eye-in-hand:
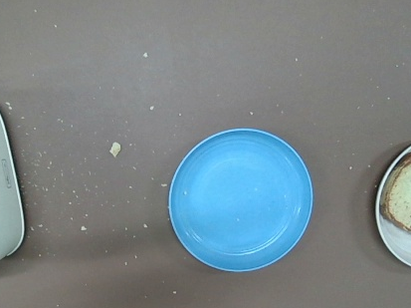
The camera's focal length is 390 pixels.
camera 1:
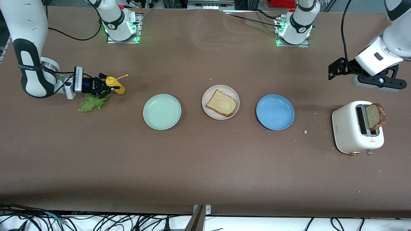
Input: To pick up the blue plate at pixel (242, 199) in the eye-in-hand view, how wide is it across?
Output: 200 millimeters
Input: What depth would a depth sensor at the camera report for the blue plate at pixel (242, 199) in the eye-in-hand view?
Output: 548 millimeters
